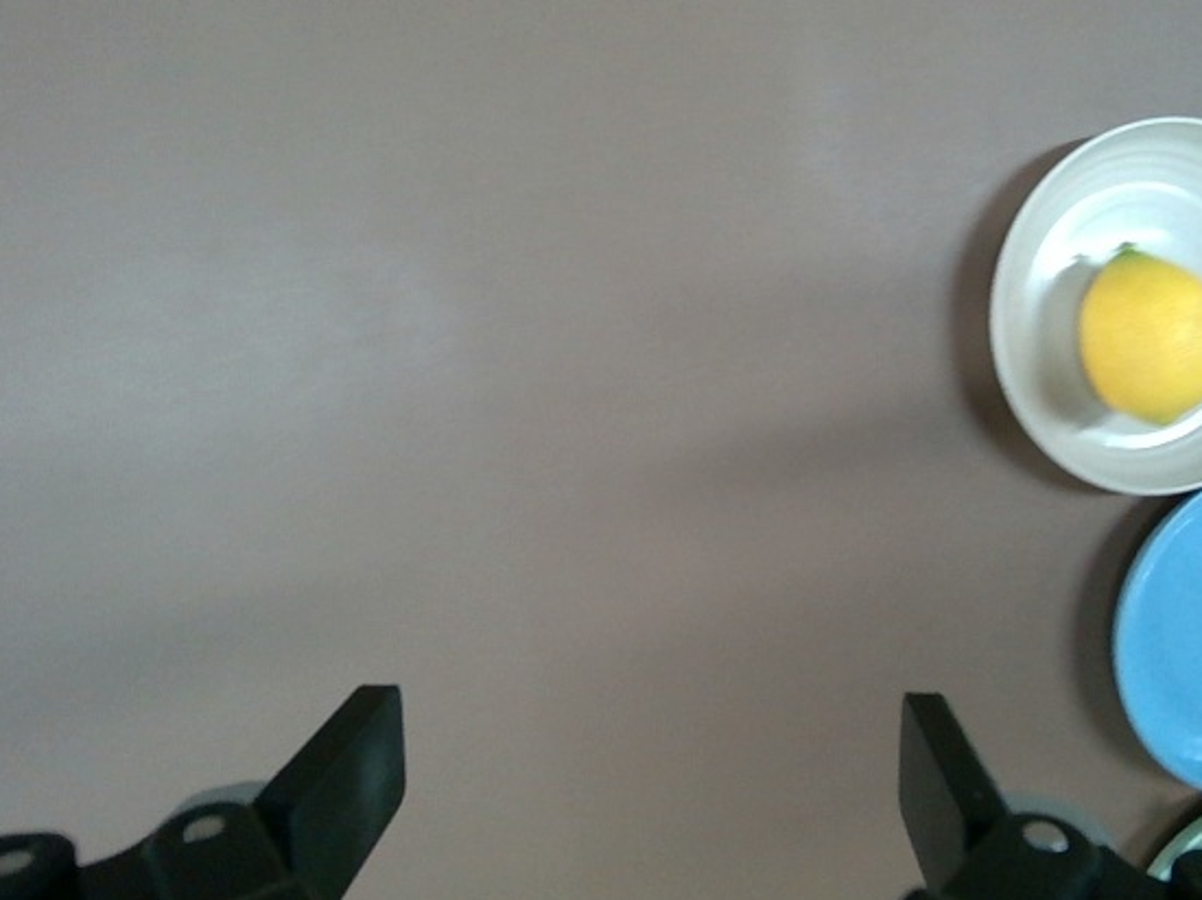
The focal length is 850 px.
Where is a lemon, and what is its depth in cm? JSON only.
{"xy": [1152, 333], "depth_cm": 40.9}
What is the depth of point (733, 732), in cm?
46.3
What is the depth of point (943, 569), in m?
0.470
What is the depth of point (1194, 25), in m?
0.453
